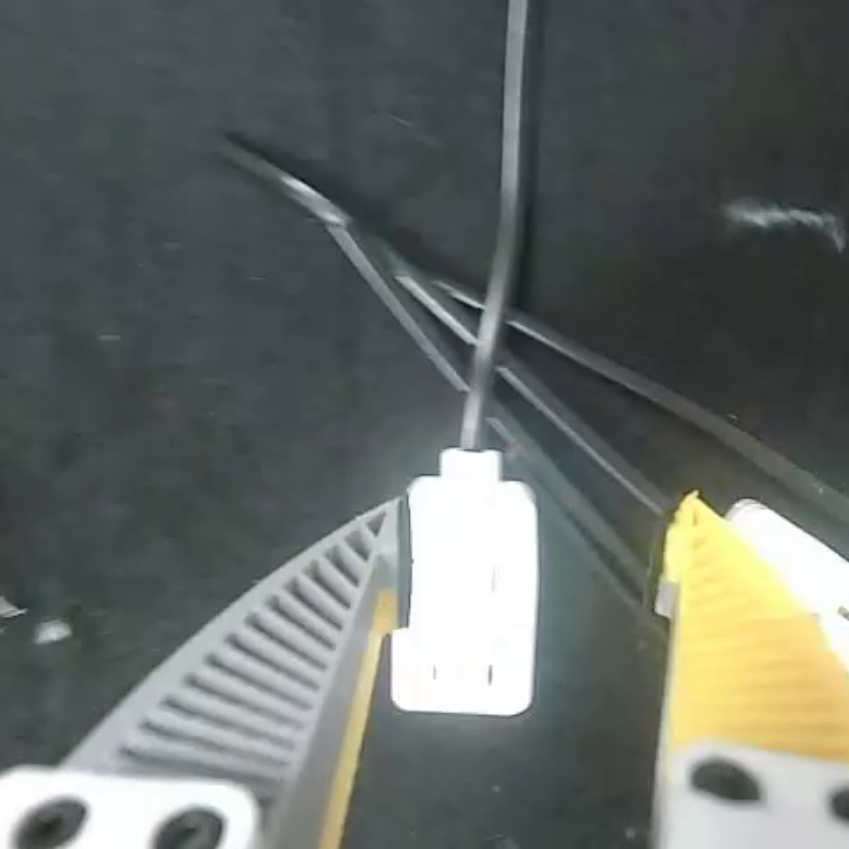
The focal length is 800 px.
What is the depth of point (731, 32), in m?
0.156
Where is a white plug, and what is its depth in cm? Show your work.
Position in the image: (464, 646)
Opposite edges: (460, 711), (473, 451)
Size in pixels = √((473 - 460)² + (711 - 451)²) = 260 px
Actual size ≈ 4.9 cm
Distance from the camera = focal length · actual size / size in pixels = 800 · 4.9 / 260 = 15.1 cm
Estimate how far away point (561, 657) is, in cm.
17.7
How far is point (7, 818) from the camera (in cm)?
6.7
